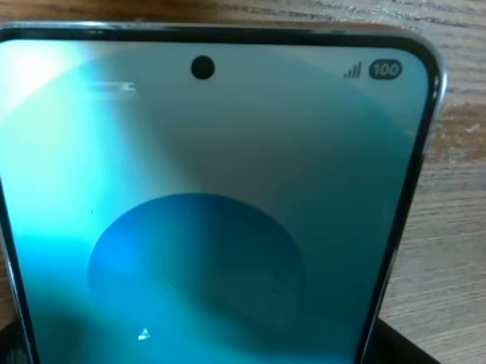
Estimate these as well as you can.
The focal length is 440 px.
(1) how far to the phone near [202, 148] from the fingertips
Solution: Approximately 50 mm.
